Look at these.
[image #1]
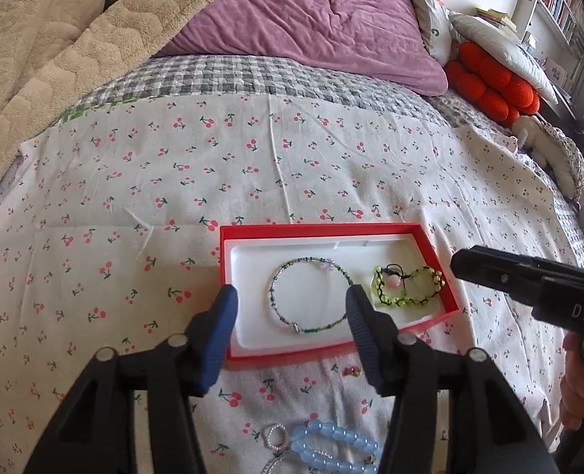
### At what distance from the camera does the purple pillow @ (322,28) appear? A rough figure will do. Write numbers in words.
four hundred thirty-three millimetres

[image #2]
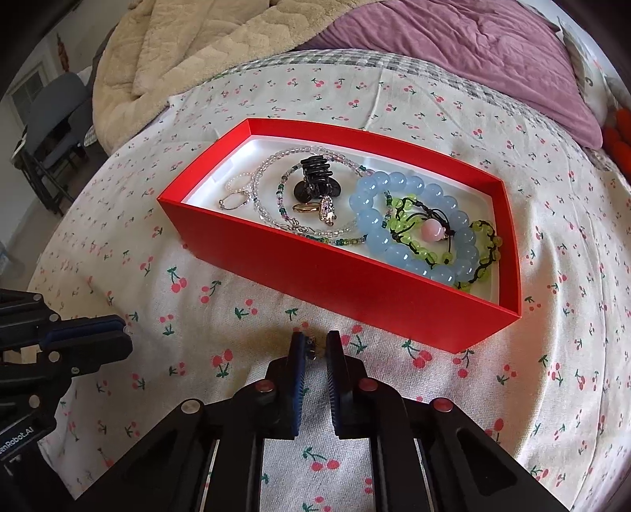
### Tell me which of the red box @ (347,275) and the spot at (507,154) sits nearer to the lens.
the red box @ (347,275)

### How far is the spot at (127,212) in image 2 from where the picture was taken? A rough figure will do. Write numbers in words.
one hundred eighty-eight millimetres

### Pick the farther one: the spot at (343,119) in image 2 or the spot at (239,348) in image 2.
the spot at (343,119) in image 2

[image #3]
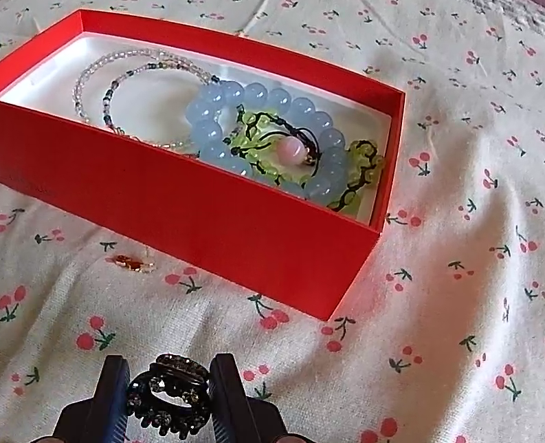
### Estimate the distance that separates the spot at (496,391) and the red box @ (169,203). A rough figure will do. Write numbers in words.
one hundred fifty-two millimetres

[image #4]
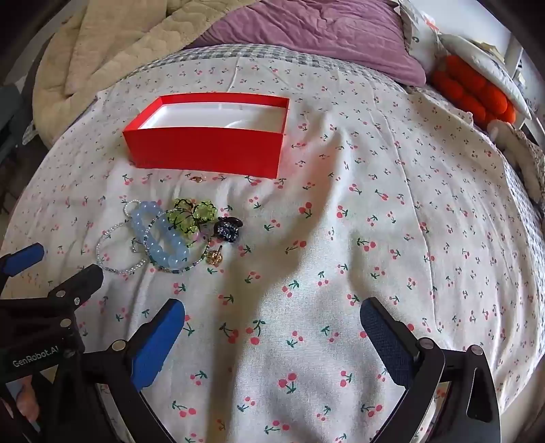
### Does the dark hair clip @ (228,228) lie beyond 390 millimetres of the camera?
no

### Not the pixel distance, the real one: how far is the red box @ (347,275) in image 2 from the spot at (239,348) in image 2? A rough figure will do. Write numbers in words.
seventy-two millimetres

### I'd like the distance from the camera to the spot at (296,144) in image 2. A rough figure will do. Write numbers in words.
one hundred forty-four millimetres

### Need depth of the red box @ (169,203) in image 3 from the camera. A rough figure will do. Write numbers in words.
one hundred forty-seven millimetres

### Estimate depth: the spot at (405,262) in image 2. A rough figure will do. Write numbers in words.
ninety-nine millimetres

